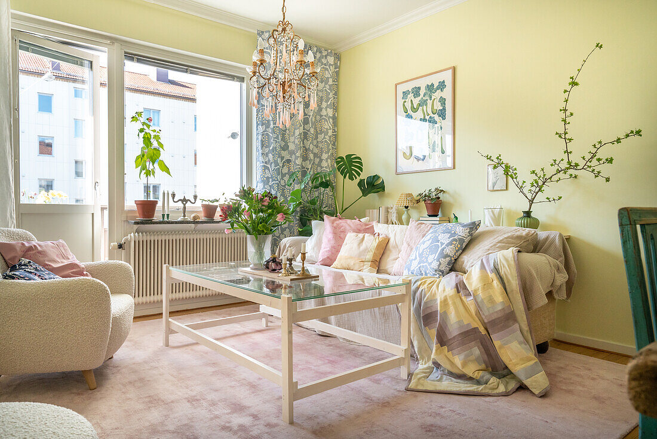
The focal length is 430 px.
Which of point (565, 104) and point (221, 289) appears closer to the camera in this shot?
point (221, 289)

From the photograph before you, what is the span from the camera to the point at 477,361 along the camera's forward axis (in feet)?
7.47

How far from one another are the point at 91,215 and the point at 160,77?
4.82ft

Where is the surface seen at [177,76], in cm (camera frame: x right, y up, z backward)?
(-150, 141, -428)

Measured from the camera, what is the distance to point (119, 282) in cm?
279

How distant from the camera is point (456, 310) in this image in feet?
7.75

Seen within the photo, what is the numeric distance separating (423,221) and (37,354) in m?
2.85

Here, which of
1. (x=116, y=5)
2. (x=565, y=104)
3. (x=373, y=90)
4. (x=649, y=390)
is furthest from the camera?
(x=373, y=90)

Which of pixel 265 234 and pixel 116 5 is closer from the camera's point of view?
pixel 265 234

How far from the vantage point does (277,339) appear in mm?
3094

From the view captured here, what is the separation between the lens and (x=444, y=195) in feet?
12.6

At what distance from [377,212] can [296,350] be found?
1891mm

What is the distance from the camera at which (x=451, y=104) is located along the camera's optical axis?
12.4 feet

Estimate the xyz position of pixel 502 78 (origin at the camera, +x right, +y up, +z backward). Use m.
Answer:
(1.39, 1.13, -3.45)

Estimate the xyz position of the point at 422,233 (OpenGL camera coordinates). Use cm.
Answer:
(72, -11, -329)

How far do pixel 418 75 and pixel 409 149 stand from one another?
690 millimetres

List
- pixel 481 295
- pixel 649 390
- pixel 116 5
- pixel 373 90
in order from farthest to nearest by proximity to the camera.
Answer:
1. pixel 373 90
2. pixel 116 5
3. pixel 481 295
4. pixel 649 390

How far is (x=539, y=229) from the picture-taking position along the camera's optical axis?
10.6 ft

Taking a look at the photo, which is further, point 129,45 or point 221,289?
point 129,45

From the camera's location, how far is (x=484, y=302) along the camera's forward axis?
2332 mm

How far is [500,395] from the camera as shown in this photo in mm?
2129

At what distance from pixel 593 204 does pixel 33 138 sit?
4.20m

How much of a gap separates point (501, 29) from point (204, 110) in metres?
2.86
